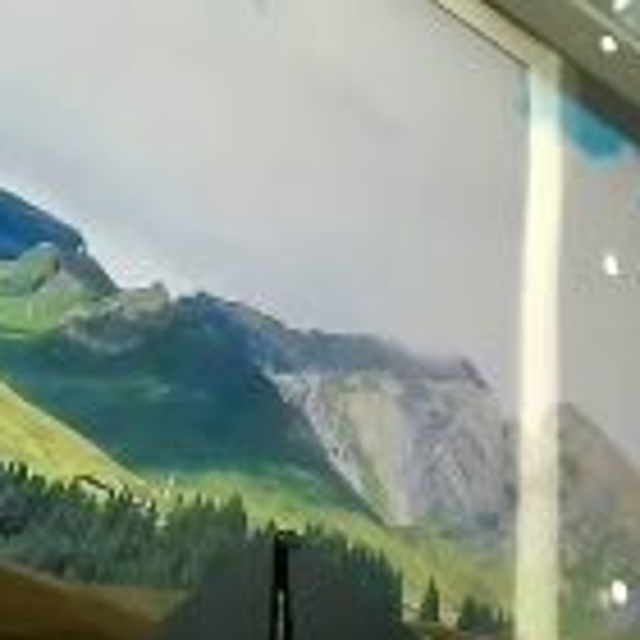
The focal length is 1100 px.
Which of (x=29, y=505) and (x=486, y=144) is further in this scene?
(x=486, y=144)

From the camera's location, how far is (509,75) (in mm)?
836

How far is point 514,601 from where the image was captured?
1.935 feet

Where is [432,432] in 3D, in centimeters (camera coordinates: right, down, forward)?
(6.2, 6.2, 61.4)

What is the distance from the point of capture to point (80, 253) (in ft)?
1.74

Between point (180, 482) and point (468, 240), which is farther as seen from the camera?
point (468, 240)

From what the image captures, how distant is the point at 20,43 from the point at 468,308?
304mm

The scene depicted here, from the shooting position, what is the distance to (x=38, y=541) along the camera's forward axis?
447mm

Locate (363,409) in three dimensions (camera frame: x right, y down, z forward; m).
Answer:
(0.023, 0.048, 0.593)

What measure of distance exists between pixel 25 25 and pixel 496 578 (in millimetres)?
386

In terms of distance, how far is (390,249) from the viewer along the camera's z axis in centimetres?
66.7

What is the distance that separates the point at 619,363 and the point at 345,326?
0.751 feet

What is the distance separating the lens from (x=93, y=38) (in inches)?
23.76

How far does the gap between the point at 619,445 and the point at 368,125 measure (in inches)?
10.14

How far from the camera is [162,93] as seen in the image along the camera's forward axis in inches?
24.23

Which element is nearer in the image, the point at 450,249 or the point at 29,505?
the point at 29,505

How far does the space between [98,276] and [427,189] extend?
0.26 metres

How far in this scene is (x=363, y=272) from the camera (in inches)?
25.34

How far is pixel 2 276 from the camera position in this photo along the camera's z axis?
49.9 cm

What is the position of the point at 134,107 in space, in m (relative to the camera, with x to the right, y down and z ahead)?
(-0.100, -0.115, 0.597)

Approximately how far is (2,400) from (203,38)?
284 millimetres
